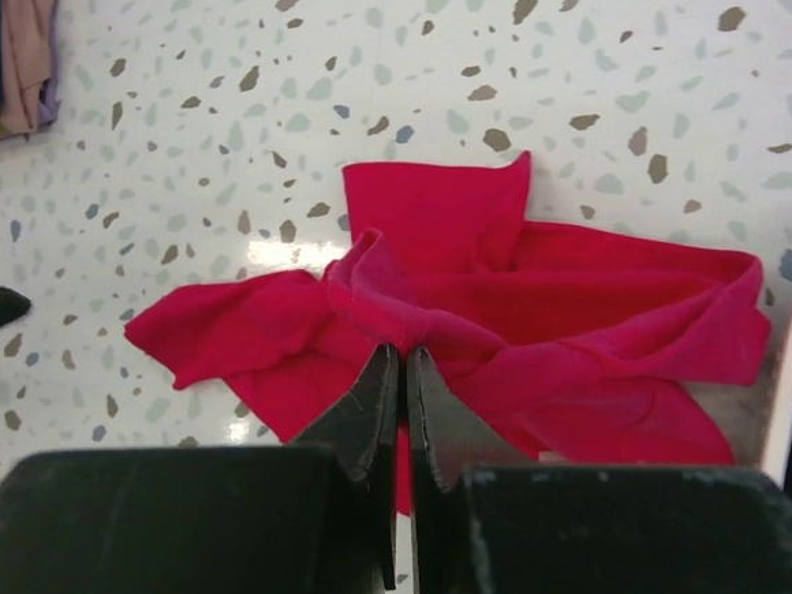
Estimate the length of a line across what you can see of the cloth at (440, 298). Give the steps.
True size ≈ 37.1 cm
Edge pixels: (229, 282), (767, 323)
Size in the image = sqrt((767 - 229)^2 + (323 - 282)^2) = 540 px
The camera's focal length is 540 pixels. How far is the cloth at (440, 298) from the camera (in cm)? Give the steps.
Distance from the camera = focal length * true size / size in the image = 540 * 37.1 / 540 = 37.1 cm
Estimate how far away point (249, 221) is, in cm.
43.9
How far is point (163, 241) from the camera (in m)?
0.46
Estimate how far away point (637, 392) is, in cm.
31.8
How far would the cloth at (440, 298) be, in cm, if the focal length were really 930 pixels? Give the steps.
Distance from the camera = focal length * true size / size in the image = 930 * 37.1 / 540 = 63.9 cm
